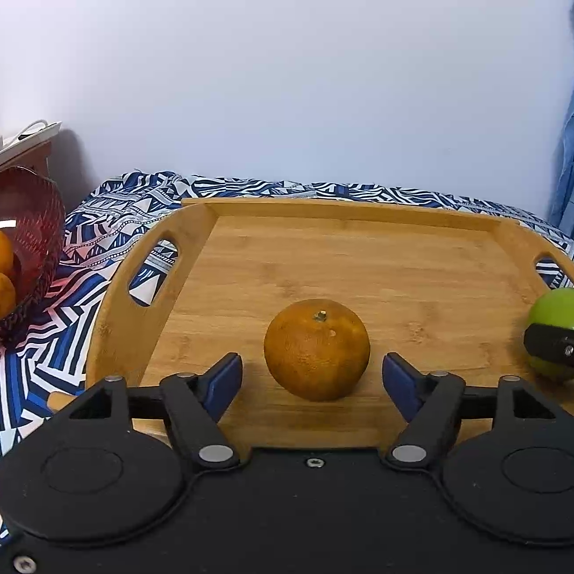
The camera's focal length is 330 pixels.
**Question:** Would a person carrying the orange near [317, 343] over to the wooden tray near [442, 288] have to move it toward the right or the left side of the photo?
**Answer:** right

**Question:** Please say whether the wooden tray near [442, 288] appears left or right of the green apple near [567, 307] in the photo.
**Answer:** left

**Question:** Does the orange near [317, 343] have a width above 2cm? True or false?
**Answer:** True.

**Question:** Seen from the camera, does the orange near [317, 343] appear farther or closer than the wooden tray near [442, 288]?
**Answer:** closer

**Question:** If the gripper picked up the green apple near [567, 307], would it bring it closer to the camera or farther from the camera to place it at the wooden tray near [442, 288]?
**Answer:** farther

